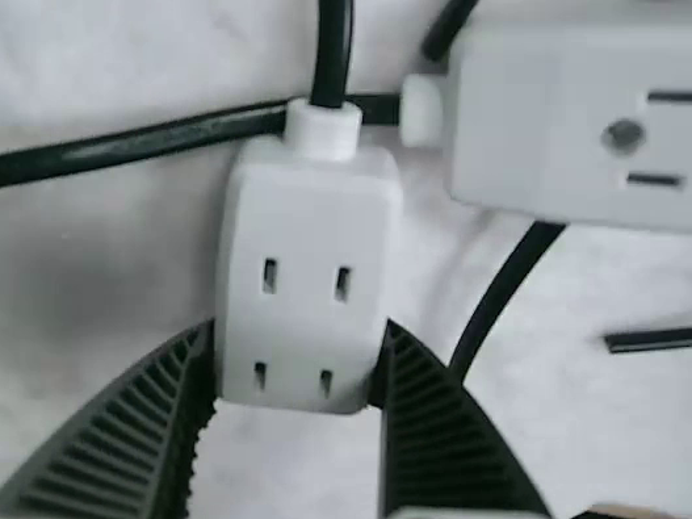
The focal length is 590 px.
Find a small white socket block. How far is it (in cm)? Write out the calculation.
Pixel: (305, 263)
Edges: (217, 263), (384, 285)
Apparent size = √((384 - 217)² + (285 - 263)²) = 168 px
Real size ≈ 3.1 cm
Distance = focal length · real size / apparent size = 590 · 3.1 / 168 = 10.9 cm
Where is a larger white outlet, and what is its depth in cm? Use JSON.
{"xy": [574, 128], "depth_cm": 9.0}
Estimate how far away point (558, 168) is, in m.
0.093
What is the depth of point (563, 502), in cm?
19.4
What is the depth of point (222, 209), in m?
0.117
